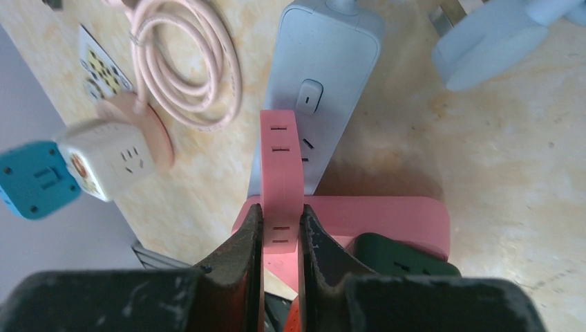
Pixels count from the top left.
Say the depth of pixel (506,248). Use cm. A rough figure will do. 17 cm
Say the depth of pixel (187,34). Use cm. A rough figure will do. 23 cm
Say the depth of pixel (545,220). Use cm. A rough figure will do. 15 cm
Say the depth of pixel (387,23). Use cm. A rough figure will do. 15 cm
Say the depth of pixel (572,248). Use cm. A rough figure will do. 15 cm
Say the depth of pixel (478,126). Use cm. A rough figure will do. 15 cm
